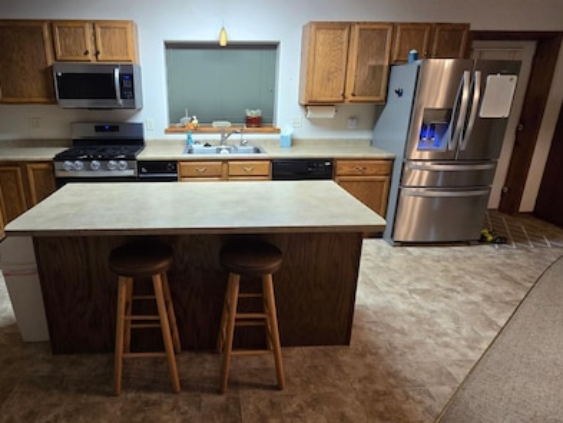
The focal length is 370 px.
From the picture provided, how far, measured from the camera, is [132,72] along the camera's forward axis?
10.5ft

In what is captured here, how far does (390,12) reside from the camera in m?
3.85

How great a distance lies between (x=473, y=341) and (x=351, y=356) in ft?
2.55

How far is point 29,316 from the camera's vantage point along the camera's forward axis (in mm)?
1902

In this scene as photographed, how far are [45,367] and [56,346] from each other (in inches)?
4.7

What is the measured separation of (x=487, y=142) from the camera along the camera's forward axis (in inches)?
140

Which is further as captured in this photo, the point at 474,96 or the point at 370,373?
the point at 474,96

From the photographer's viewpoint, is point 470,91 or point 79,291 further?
point 470,91

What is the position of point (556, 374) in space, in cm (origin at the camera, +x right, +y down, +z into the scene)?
(141, 86, 219)

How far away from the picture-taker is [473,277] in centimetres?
323

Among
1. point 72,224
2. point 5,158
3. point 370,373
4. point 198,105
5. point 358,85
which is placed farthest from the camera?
point 198,105

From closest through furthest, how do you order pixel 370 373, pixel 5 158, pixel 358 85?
pixel 370 373, pixel 5 158, pixel 358 85

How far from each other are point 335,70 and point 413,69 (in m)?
0.67

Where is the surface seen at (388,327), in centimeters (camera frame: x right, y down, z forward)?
(65, 73, 245)

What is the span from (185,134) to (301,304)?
2.51 m

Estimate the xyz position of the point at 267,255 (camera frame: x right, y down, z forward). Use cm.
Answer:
(-8, 20, 171)

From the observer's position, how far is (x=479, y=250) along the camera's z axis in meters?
3.81

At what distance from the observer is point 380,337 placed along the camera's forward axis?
234cm

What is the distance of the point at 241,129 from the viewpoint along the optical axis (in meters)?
3.97

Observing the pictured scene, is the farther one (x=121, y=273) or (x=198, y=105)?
(x=198, y=105)

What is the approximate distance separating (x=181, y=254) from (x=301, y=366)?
34.5 inches

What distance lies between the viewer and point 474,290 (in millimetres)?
3023

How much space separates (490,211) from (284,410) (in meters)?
4.22
